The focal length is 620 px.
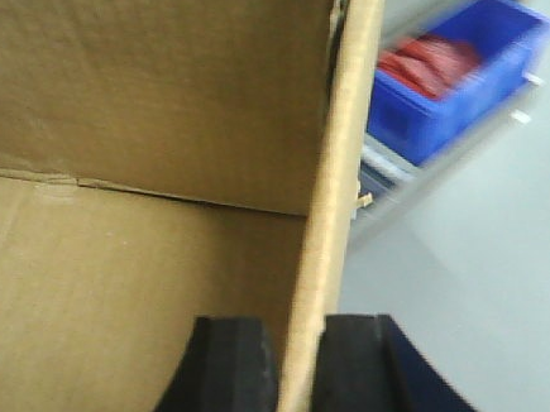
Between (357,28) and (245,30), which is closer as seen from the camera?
(357,28)

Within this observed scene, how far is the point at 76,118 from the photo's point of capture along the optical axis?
0.293 m

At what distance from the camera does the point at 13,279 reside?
0.330m

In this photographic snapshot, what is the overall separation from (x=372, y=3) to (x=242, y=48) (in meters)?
0.080

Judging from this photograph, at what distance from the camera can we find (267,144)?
0.276 m

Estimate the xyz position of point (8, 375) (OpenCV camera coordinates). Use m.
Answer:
(-0.126, 0.081, 0.304)

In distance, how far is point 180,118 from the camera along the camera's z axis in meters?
0.274

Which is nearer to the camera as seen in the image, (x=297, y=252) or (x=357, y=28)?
(x=357, y=28)

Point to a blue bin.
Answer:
(457, 76)

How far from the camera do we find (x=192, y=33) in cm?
22.0

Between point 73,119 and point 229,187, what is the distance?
0.081 metres

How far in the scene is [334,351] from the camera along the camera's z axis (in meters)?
0.102

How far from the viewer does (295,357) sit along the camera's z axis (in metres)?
0.104

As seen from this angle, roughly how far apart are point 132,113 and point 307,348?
20.1 centimetres

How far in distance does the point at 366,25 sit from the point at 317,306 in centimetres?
7.2

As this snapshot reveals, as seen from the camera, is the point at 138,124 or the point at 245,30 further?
the point at 138,124

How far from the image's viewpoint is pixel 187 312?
313mm

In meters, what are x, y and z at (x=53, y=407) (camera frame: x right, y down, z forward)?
(-0.103, 0.094, 0.298)
